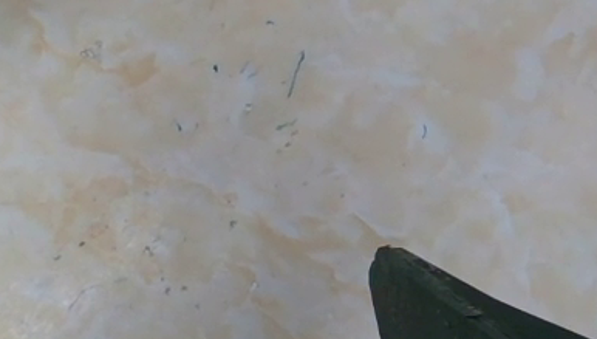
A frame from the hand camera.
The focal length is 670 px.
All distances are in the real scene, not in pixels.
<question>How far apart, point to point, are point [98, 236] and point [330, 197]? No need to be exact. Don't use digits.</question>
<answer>Four inches.</answer>
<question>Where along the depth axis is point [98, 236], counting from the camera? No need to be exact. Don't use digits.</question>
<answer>Twelve inches.</answer>
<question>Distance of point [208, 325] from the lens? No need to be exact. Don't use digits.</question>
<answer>Twelve inches.</answer>
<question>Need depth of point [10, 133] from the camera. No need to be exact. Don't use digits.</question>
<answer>Twelve inches.</answer>
